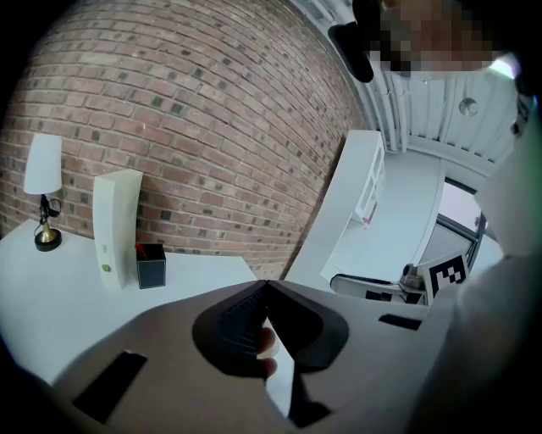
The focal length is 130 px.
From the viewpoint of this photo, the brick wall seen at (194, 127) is 0.39 m away.
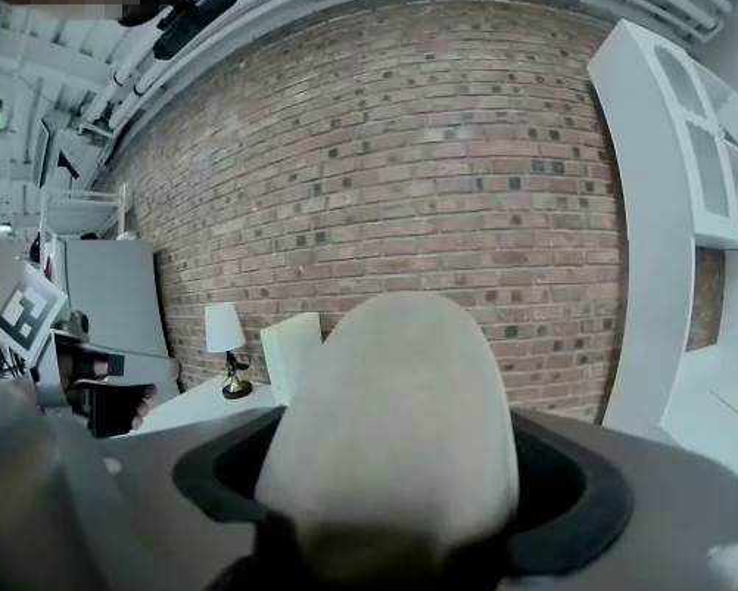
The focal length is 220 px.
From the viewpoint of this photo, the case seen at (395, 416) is 0.06 m away.
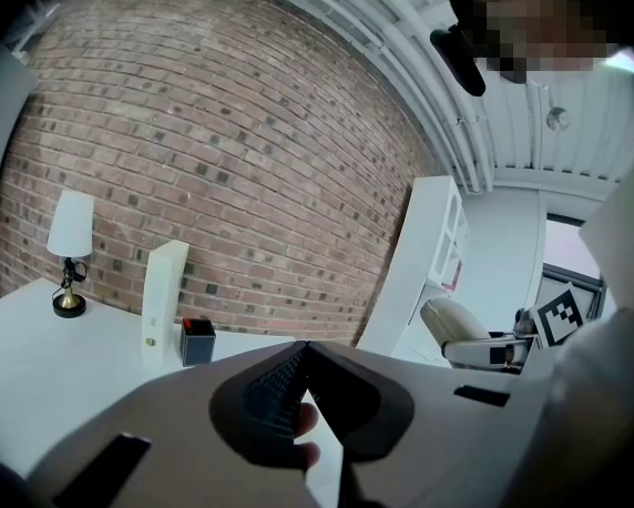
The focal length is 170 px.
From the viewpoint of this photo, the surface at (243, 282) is 0.63 m away.
